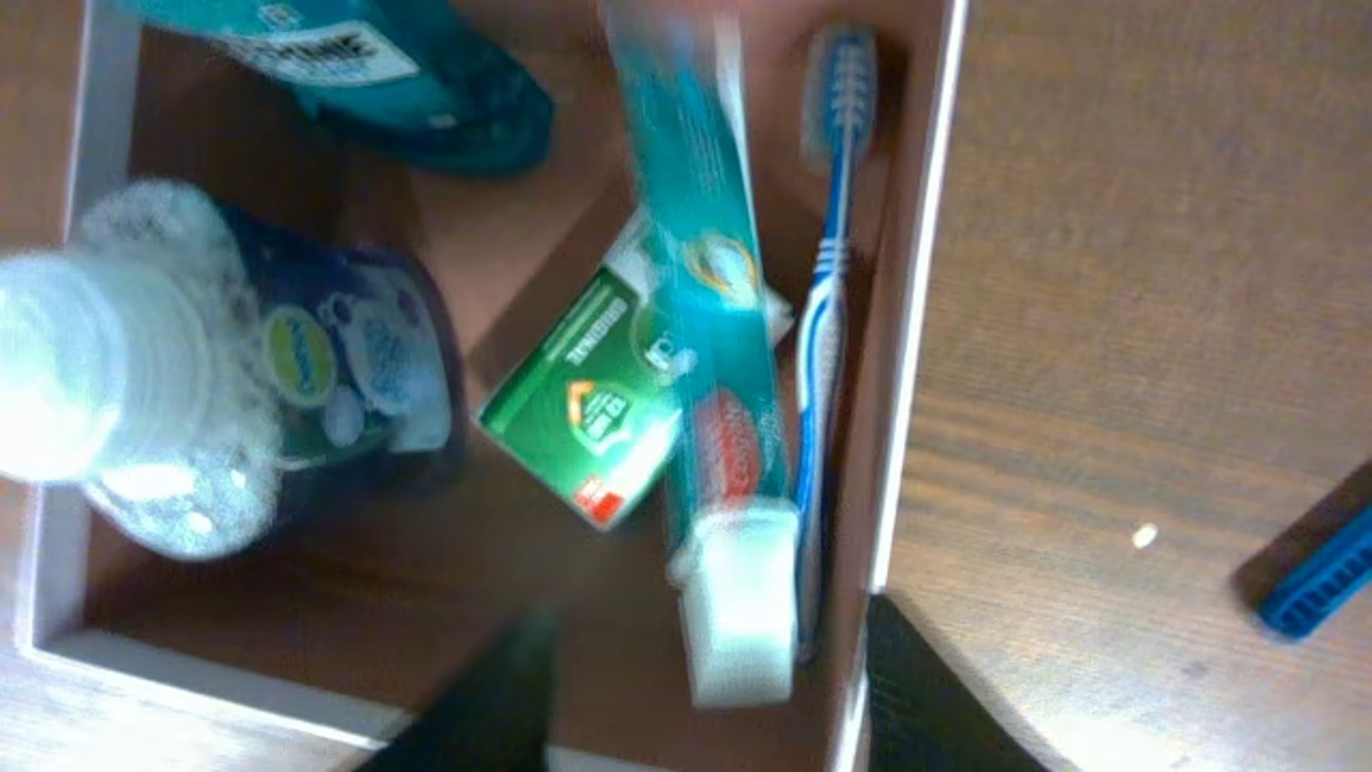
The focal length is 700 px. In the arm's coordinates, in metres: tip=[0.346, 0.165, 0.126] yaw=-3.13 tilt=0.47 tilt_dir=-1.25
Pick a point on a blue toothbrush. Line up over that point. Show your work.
Blue toothbrush: pixel (841, 82)
Spot straight below the gripper: (724, 540)
Offset right in the image ≈ 0.029 m
Offset up in the image ≈ 0.124 m
Image right, in the arm's axes = (cos(yaw), sin(yaw)) = (cos(-3.13), sin(-3.13)) = (-1.000, -0.012)
Image up, in the arm's axes = (-sin(yaw), cos(yaw)) = (0.012, -1.000)
Move = offset right * image right + offset up * image up = 0.029 * (-1.000, -0.012) + 0.124 * (0.012, -1.000) = (-0.028, -0.124) m
Goal = tip + move = (0.346, 0.165) + (-0.028, -0.124) = (0.318, 0.041) m
Length of the move = sqrt((-0.028)^2 + (-0.124)^2) = 0.127 m
Lined up to begin with (within 0.02 m)? 0.127 >= 0.02, so no
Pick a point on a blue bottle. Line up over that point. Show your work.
Blue bottle: pixel (393, 73)
Spot straight below the gripper: (724, 540)
Offset right in the image ≈ -0.080 m
Offset up in the image ≈ 0.111 m
Image right, in the arm's axes = (cos(yaw), sin(yaw)) = (cos(-3.13), sin(-3.13)) = (-1.000, -0.012)
Image up, in the arm's axes = (-sin(yaw), cos(yaw)) = (0.012, -1.000)
Move = offset right * image right + offset up * image up = -0.080 * (-1.000, -0.012) + 0.111 * (0.012, -1.000) = (0.081, -0.110) m
Goal = tip + move = (0.346, 0.165) + (0.081, -0.110) = (0.427, 0.055) m
Length of the move = sqrt(0.081^2 + (-0.110)^2) = 0.137 m
Lined up to begin with (within 0.02 m)? 0.137 >= 0.02, so no
